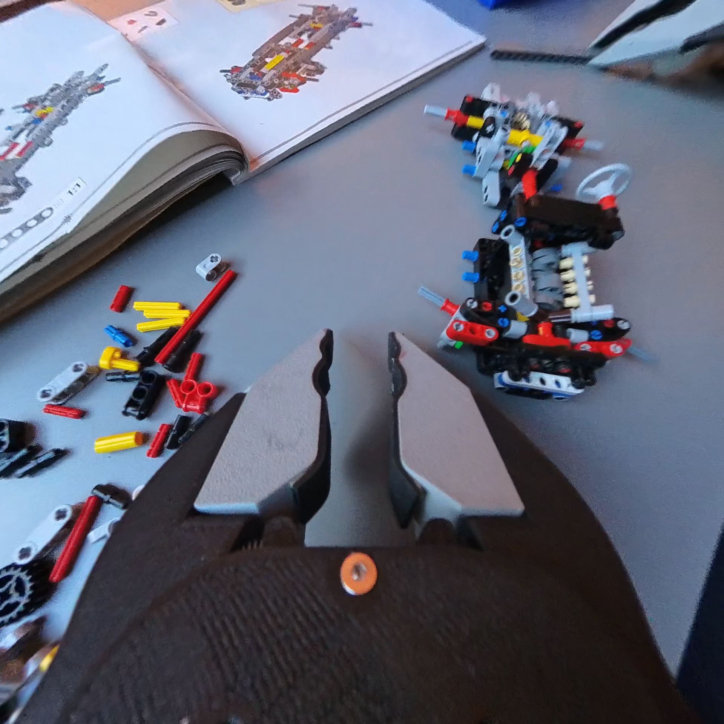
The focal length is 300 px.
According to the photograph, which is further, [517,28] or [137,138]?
[517,28]

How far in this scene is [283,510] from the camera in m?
0.067

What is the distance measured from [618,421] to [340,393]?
0.155m

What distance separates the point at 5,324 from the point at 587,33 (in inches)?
20.77

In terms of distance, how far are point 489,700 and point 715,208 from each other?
35.6 centimetres

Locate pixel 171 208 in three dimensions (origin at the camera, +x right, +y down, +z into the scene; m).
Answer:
(-0.119, -0.096, 0.190)

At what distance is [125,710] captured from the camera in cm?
3.7

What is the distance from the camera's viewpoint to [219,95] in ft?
0.725

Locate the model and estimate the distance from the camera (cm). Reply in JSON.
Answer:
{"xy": [540, 274], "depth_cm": 16.0}

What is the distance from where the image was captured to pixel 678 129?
260mm

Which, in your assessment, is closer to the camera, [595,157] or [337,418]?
[337,418]

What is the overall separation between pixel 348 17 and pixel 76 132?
25.0cm

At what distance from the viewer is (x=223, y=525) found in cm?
6.0

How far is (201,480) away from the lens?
2.70 inches

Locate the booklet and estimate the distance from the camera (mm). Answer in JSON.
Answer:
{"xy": [157, 117], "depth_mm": 163}

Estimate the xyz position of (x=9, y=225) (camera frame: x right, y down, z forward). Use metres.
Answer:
(-0.177, -0.069, 0.153)

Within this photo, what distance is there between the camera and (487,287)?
0.169m

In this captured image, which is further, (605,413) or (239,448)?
(605,413)

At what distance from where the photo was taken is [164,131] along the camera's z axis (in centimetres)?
15.7
